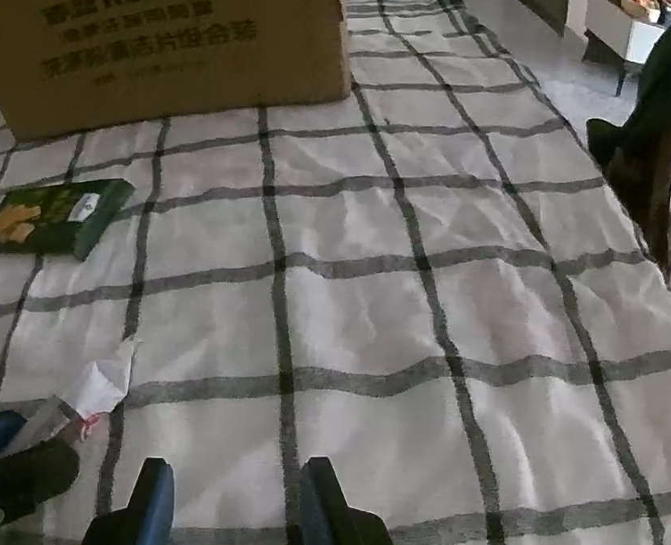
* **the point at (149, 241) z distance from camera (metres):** 0.211
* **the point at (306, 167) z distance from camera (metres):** 0.242
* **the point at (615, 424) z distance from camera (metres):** 0.146
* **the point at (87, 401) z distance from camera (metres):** 0.140
